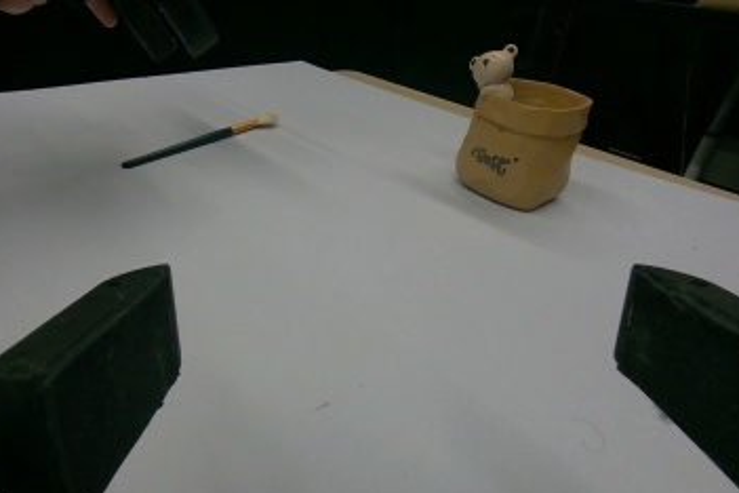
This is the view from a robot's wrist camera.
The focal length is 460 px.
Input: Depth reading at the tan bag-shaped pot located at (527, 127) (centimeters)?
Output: About 30.6 cm.
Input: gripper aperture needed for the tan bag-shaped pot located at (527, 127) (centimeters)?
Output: Around 7.4 cm across.
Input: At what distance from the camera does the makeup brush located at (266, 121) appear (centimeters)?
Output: I'd say 45.3 cm.
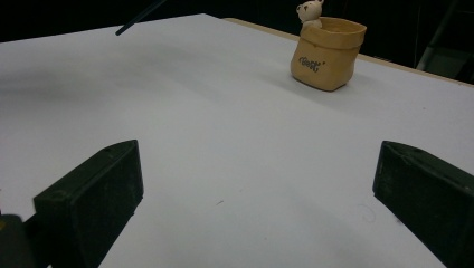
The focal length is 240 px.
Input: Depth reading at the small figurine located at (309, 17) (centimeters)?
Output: About 29.7 cm.
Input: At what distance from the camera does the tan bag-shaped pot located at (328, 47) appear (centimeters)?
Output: I'd say 29.2 cm.
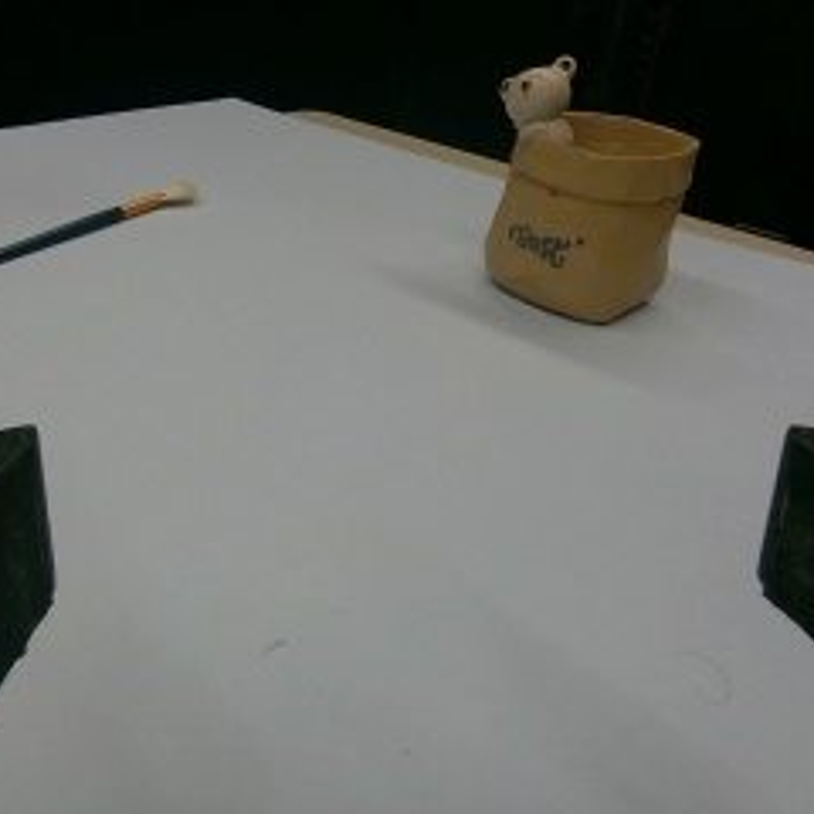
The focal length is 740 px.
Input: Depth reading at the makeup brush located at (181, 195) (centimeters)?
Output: About 45.2 cm.
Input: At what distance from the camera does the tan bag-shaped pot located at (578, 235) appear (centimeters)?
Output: I'd say 31.8 cm.
